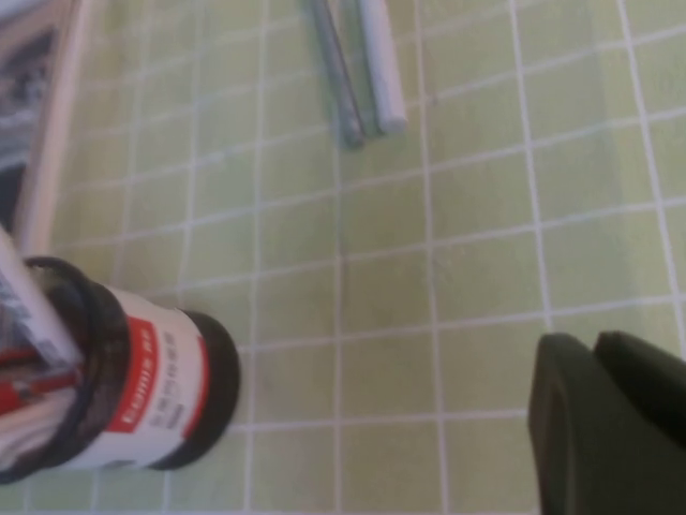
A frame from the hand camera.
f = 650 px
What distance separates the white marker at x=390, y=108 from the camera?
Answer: Around 32.1 cm.
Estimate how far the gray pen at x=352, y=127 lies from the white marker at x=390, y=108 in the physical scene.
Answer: I'd say 2.3 cm.
